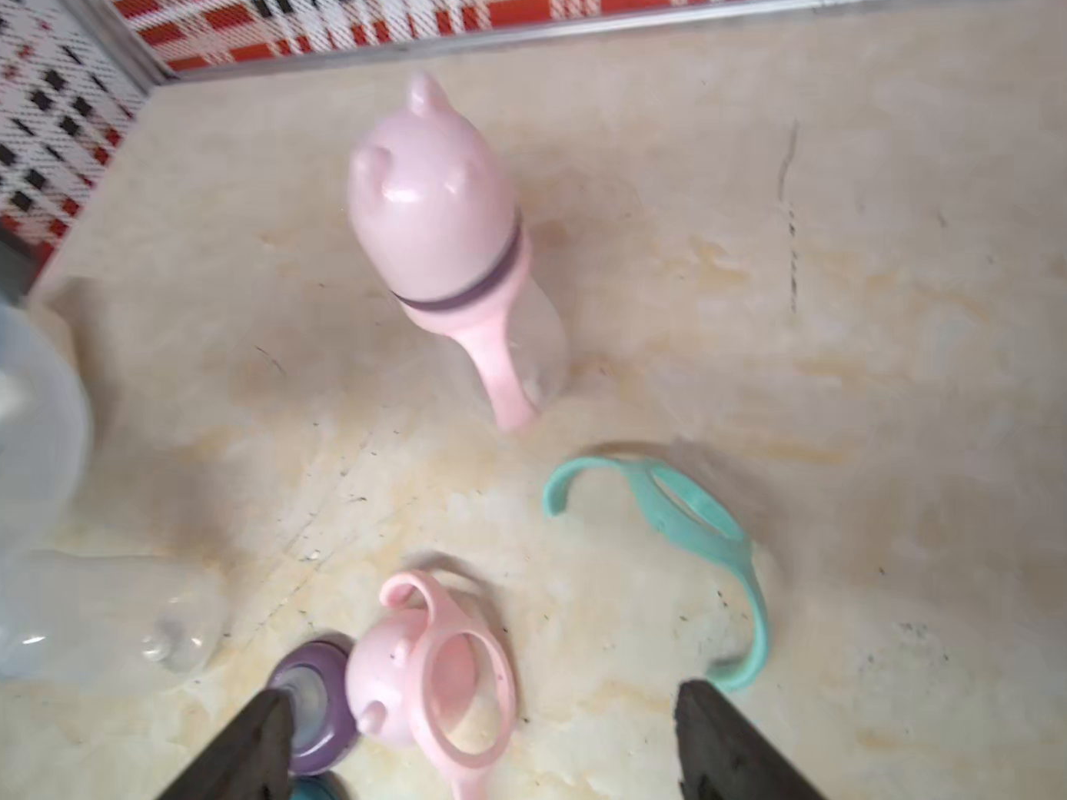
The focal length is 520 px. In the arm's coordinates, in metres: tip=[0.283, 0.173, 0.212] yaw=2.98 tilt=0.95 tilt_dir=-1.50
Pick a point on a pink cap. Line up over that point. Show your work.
Pink cap: at (434, 210)
Spot straight below the gripper: (599, 715)
Error right in the image ≈ -0.028 m
Error up in the image ≈ 0.162 m
Image right, in the arm's axes = (cos(yaw), sin(yaw)) = (cos(2.98), sin(2.98)) = (-0.987, 0.161)
Image up, in the arm's axes = (-sin(yaw), cos(yaw)) = (-0.161, -0.987)
Move = error right · image right + error up · image up = -0.028 · (-0.987, 0.161) + 0.162 · (-0.161, -0.987) = (0.002, -0.164) m
New position = tip + move = (0.283, 0.173) + (0.002, -0.164) = (0.285, 0.009) m
Distance to move = √(0.002² + (-0.164)²) = 0.164 m
Already lined up (within 0.02 m)? 0.164 ≥ 0.02, so no
